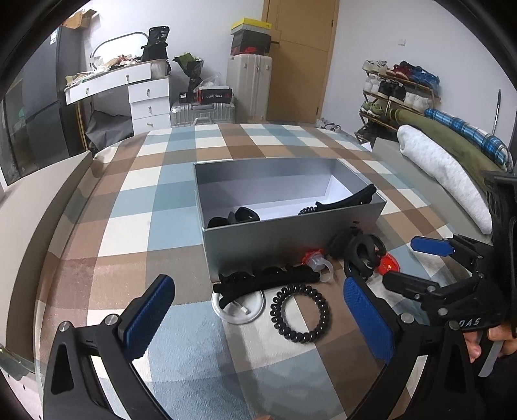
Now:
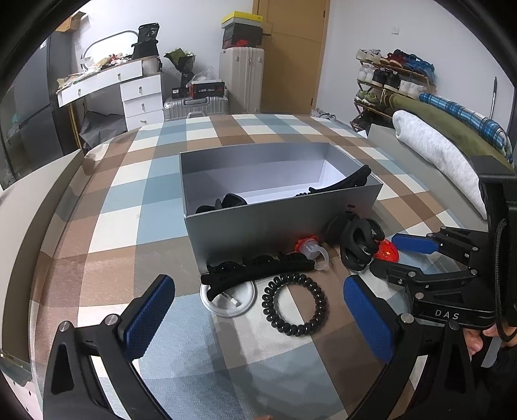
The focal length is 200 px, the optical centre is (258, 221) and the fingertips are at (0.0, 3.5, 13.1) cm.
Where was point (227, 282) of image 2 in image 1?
[238, 291]
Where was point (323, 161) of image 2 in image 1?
[330, 176]
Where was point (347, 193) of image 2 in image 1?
[353, 210]
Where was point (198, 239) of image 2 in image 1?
[212, 250]
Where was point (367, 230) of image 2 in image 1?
[370, 245]
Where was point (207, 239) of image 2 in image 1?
[221, 250]
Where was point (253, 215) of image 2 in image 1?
[265, 230]
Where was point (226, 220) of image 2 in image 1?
[240, 234]
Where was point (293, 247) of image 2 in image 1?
[300, 259]
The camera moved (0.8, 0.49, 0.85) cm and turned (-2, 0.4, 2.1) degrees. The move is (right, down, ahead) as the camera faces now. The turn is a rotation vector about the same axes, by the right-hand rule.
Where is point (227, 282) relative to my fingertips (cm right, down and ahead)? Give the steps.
Match in image 1: (238, 291)
Lens distortion: small
With the camera's turn undone = (238, 291) rotated by (2, -0.4, -2.1) degrees = (239, 284)
Shift in x = 239 − 227 = 12 px
Pixels from centre = 239 − 258 = -19 px
Depth = (focal length × move right − pixels from centre × move ahead) / shift = (200 × 0.8 − (-19) × 0.85) / 12 = (160 − (-16.15)) / 12 = 176.15 / 12 = 14.7 cm
Right of the camera ≈ -2.4 cm
Down from the camera ≈ 4.7 cm
From the fingertips = (right, down, depth) − fingertips = (-2.4, 4.7, 14.7) − (0.0, 3.5, 13.1) = (-2.4, 1.2, 1.6) cm
Between the fingers? maybe
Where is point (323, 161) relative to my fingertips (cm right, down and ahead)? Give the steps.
Match in image 1: (330, 176)
Lens distortion: small
With the camera's turn undone = (330, 176) rotated by (2, -0.4, -2.1) degrees = (327, 166)
Shift in y = 166 − 161 = 5 px, too small to triangulate
Depth by eye ≈ 24.4 cm
Right of the camera ≈ 8.6 cm
Down from the camera ≈ -7.8 cm
From the fingertips = (right, down, depth) − fingertips = (8.6, -7.8, 24.4) − (0.0, 3.5, 13.1) = (8.6, -11.3, 11.3) cm
Between the fingers? no
